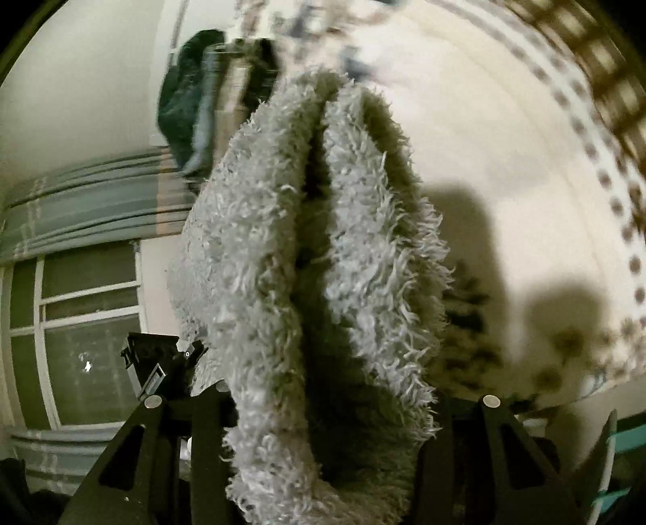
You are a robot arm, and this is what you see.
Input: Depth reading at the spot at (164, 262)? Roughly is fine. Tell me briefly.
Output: Looks like 1793 mm.
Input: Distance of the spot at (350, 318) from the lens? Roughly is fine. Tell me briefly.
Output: 66 mm, roughly.
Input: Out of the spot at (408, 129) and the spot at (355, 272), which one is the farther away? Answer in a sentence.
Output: The spot at (408, 129), it's more distant.
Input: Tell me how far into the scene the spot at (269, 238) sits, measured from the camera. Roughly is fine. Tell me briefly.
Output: About 62 mm.
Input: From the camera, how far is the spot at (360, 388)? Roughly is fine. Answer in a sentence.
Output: It's 65 mm away.
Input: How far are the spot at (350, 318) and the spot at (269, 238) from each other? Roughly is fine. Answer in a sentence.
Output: It comes to 30 mm.
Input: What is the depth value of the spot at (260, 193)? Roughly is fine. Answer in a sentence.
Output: Its depth is about 64 mm.
